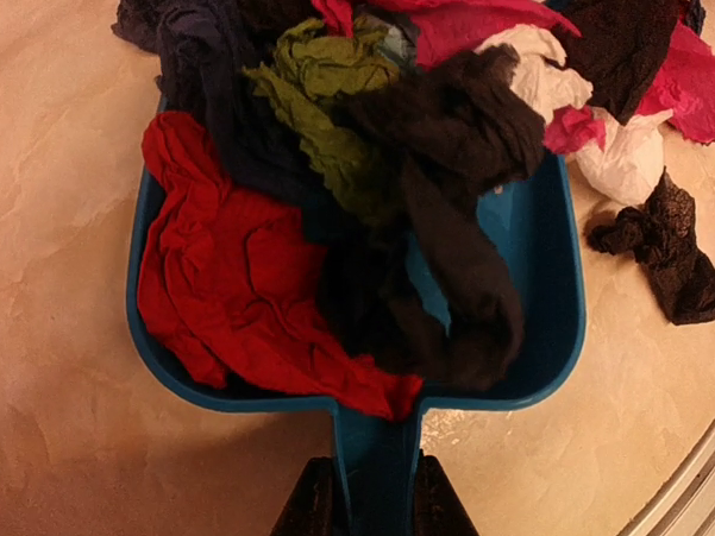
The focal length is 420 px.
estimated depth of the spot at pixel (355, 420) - 94 millimeters
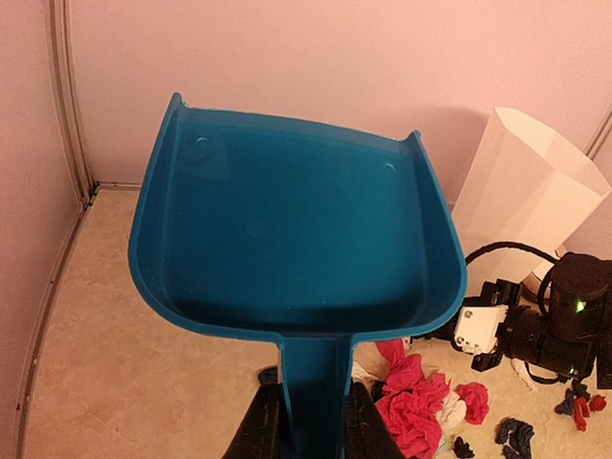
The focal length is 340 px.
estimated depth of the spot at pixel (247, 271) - 116 millimeters
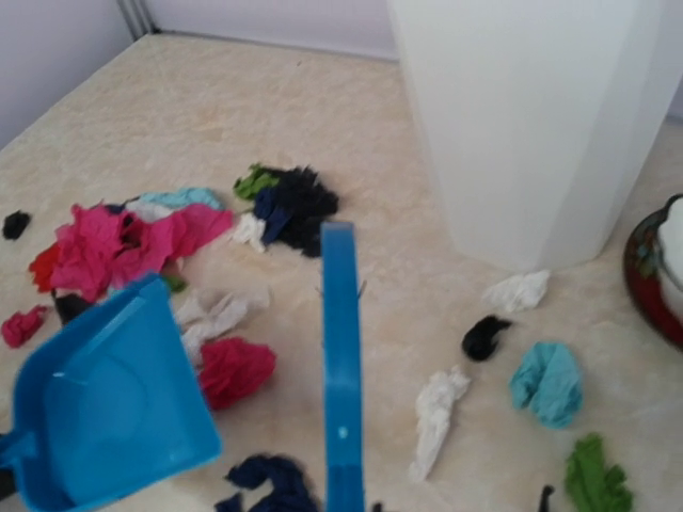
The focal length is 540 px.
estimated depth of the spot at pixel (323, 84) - 643 millimeters
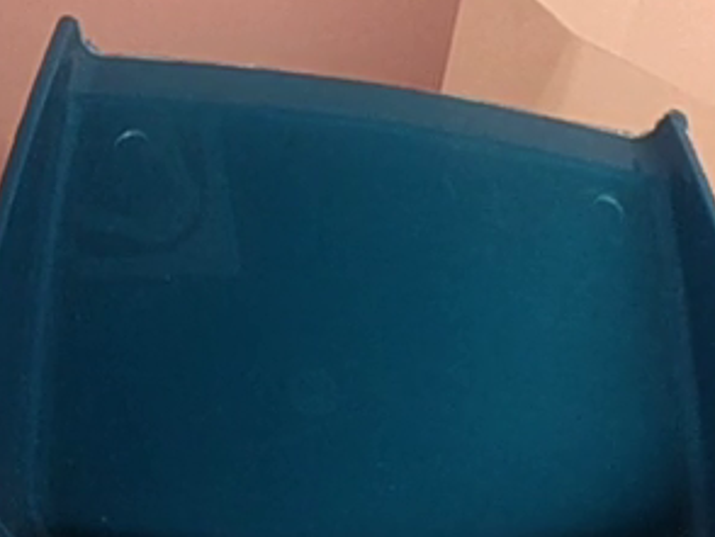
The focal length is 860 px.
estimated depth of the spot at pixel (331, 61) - 563 millimeters
